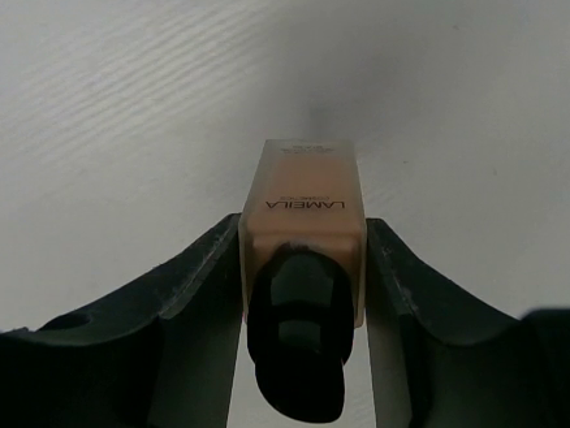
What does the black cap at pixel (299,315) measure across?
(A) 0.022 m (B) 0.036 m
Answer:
A
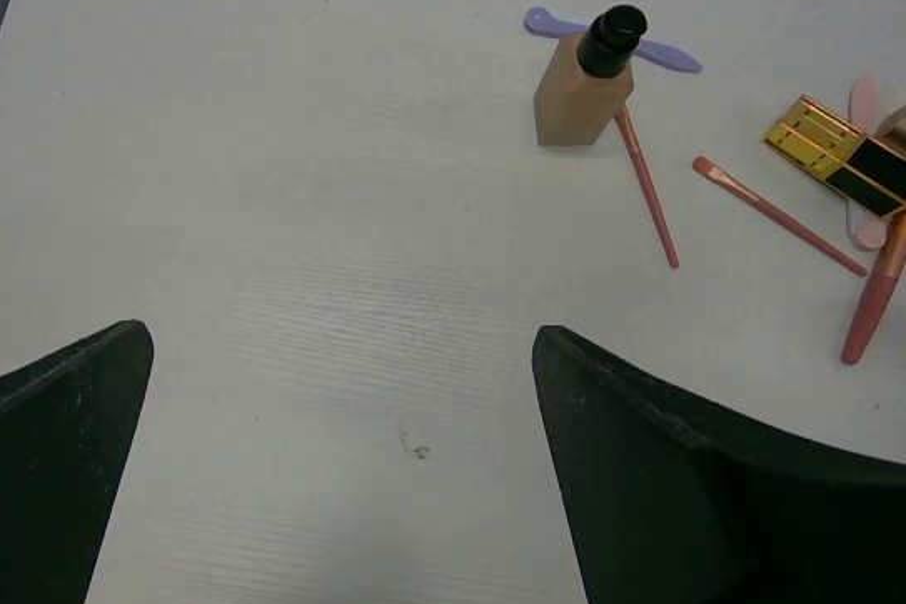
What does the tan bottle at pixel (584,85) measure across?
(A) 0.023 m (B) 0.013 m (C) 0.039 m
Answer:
C
